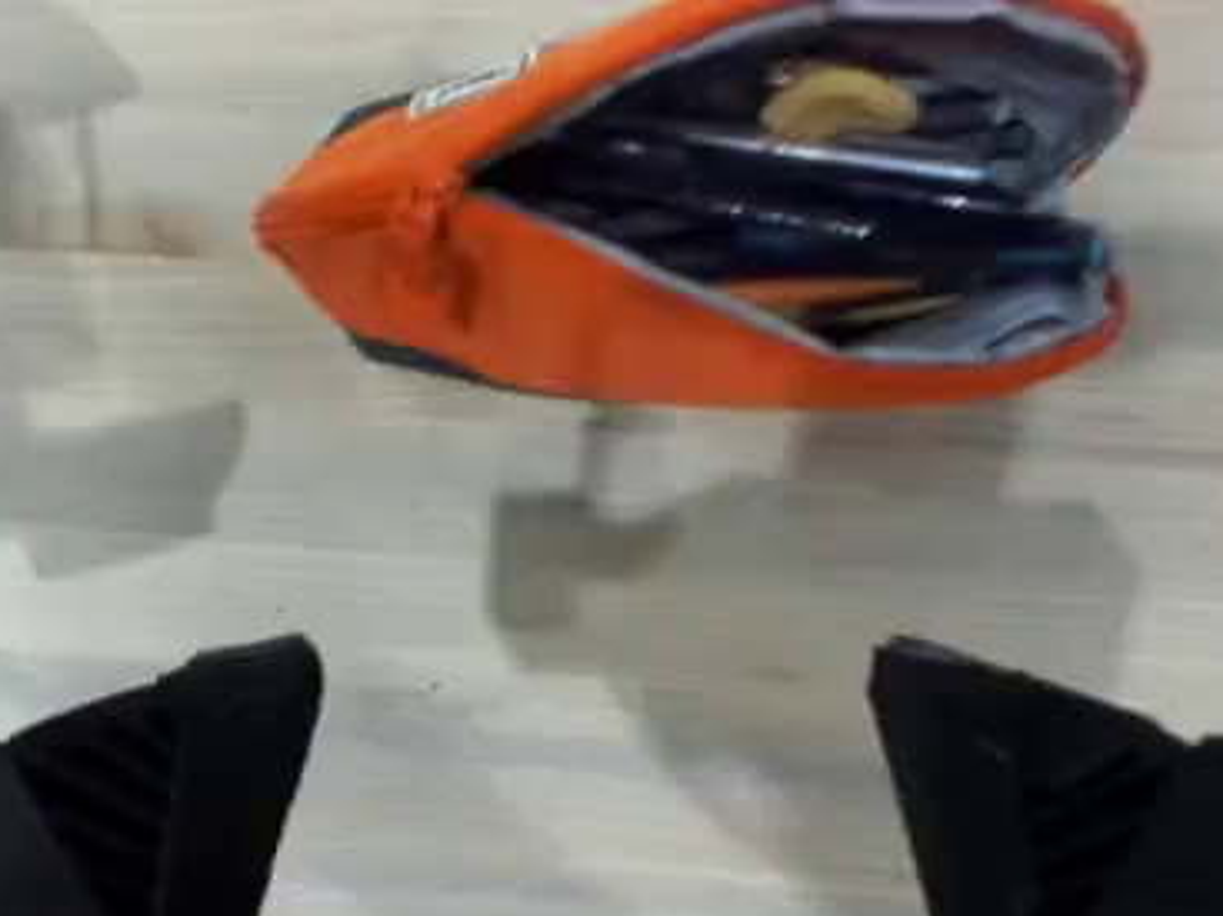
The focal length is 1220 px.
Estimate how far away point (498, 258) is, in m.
0.294
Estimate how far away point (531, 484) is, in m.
0.389
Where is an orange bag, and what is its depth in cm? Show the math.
Pixel: (704, 201)
Edges: (261, 204), (1061, 204)
Size in pixels = 1061 - 261 = 800 px
Real size ≈ 21.2 cm
Distance from the camera = focal length * real size / size in pixels = 1220 * 21.2 / 800 = 32.3 cm
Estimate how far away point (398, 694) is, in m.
0.409
